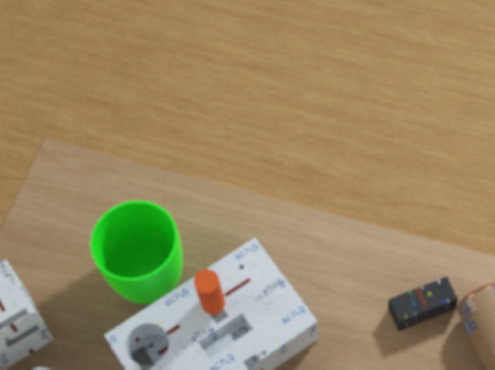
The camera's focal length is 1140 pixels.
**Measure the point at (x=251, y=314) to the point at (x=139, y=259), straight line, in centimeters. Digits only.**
15

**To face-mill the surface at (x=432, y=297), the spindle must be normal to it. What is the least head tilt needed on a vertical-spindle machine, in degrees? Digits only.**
0

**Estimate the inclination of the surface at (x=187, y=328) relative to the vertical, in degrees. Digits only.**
90

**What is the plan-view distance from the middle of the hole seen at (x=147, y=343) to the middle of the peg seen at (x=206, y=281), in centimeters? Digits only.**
7

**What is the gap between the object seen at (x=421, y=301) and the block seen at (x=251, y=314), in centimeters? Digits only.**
7

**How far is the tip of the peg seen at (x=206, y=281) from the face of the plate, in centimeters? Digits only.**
5

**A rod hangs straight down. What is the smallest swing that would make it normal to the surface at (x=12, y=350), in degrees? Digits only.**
90

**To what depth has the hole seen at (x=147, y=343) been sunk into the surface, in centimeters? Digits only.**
3

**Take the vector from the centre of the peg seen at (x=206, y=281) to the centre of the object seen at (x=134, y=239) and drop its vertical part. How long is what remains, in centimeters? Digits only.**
9

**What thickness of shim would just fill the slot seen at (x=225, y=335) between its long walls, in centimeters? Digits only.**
2

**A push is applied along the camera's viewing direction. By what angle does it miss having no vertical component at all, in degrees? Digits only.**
62

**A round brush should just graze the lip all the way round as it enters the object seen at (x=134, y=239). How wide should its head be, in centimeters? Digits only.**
8

